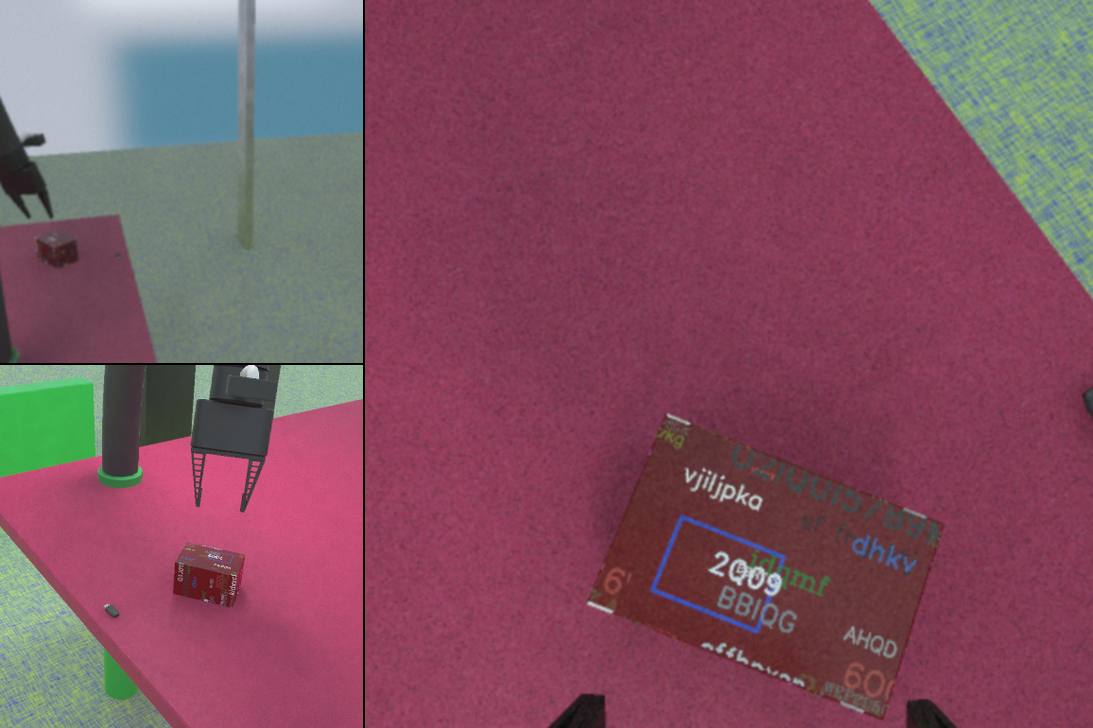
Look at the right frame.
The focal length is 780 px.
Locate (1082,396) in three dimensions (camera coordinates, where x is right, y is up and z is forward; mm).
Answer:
(135, -12, 293)

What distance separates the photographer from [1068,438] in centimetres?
29.2

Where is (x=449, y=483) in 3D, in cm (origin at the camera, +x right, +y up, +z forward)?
(-9.8, -4.2, 27.3)

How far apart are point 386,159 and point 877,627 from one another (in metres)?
0.25

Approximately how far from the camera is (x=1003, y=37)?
1.06 meters

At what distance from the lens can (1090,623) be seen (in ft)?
0.90

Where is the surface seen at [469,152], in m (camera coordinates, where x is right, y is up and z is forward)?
(-0.100, 0.081, 0.306)

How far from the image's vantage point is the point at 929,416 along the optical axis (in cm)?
29.1

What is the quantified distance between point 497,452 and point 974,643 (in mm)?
182

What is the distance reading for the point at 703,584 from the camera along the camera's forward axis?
216 mm

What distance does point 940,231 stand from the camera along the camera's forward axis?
0.31 metres

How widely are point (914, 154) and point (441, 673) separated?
261 millimetres

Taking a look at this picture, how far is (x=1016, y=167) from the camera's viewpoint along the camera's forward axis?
1.01 m

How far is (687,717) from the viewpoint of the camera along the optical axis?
0.26 metres

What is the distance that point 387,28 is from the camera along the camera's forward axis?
317 mm
